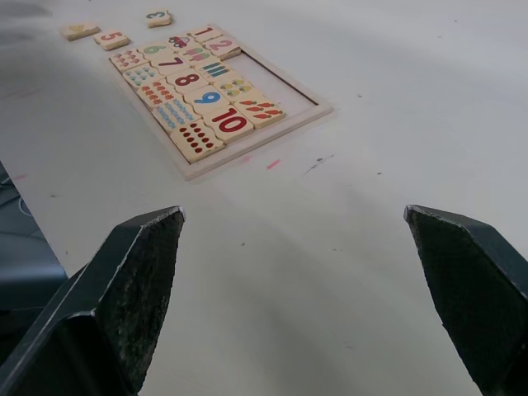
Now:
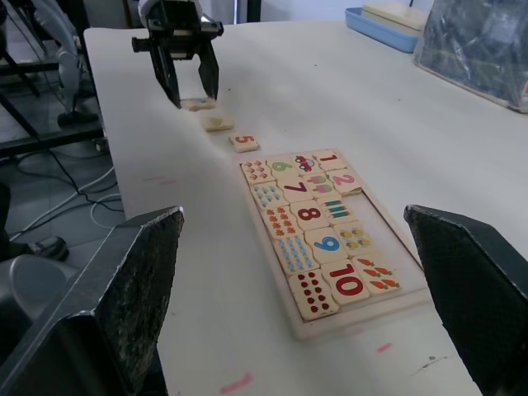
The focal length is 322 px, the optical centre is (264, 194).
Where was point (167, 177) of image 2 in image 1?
[26, 88]
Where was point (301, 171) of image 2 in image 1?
[176, 48]
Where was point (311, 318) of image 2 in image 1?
[197, 159]
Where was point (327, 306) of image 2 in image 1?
[211, 144]
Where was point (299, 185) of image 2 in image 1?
[174, 60]
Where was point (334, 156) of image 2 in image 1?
[209, 28]
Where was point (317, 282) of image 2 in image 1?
[199, 129]
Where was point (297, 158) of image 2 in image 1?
[170, 39]
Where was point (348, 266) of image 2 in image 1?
[230, 109]
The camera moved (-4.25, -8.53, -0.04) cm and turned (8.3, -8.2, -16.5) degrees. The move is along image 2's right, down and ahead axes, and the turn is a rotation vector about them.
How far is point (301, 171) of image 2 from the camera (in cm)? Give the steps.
Match in image 1: (176, 48)
Lens distortion: small
Without the rotation = (176, 48) rotated by (-8.3, 8.2, 16.5) degrees = (262, 92)
Parallax in y = 92 - 171 = -79 px
Pixels from centre = 92 - 194 = -102 px
Depth = (focal length * move down - pixels from centre * move ahead) / parallax = (322 * (-8.53) - (-102) * (-0.04)) / (-79) = (-2746.66 - 4.08) / (-79) = -2750.74 / (-79) = 34.8 cm
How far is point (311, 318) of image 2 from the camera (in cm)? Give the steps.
Match in image 1: (197, 159)
Lens distortion: small
Without the rotation = (197, 159) rotated by (-8.3, 8.2, 16.5) degrees = (250, 195)
Parallax in y = 195 - 318 = -123 px
Pixels from centre = 195 - 194 = 1 px
Depth = (focal length * move down - pixels from centre * move ahead) / parallax = (322 * (-8.53) - 1 * (-0.04)) / (-123) = (-2746.66 - (-0.04)) / (-123) = -2746.62 / (-123) = 22.3 cm
